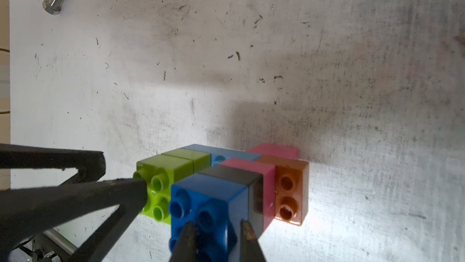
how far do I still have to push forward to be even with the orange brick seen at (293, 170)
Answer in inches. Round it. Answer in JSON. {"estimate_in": 2}
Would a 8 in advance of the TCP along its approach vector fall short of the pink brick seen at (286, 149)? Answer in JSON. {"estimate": false}
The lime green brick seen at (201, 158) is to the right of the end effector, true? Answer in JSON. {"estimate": false}
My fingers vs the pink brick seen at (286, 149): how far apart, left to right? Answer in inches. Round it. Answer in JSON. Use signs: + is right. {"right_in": 2}
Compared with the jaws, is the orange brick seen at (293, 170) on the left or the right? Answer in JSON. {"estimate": "right"}
